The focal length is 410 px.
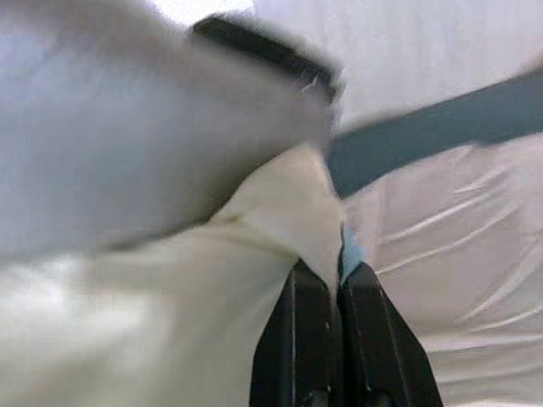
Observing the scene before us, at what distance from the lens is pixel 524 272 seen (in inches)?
9.19

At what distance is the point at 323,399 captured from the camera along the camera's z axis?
0.065 m

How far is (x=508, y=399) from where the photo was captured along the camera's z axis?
0.178 metres

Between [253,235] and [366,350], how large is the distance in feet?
0.166

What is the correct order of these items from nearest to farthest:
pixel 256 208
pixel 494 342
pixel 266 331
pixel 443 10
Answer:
1. pixel 266 331
2. pixel 256 208
3. pixel 494 342
4. pixel 443 10

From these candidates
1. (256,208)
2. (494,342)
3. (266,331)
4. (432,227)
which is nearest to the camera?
(266,331)

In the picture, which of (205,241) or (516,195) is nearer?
(205,241)

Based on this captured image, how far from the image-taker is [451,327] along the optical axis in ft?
0.702

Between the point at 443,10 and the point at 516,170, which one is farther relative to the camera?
the point at 443,10

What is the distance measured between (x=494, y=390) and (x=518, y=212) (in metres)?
0.138

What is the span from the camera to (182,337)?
0.114 meters

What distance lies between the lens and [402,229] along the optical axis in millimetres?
285

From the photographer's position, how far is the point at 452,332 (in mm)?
211

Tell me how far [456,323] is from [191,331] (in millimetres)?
158

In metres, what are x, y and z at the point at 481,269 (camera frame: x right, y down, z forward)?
(0.123, 0.039, 0.242)

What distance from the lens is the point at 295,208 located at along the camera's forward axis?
4.25 inches

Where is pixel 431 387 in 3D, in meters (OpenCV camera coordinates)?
(0.026, 0.030, 0.067)

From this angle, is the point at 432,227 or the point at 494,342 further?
the point at 432,227

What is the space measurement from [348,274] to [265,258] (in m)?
0.029

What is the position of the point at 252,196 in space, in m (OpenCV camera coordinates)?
(-0.006, -0.002, 0.118)

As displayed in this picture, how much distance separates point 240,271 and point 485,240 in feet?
0.670

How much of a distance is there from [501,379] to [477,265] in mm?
76

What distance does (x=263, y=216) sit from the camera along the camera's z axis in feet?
0.367
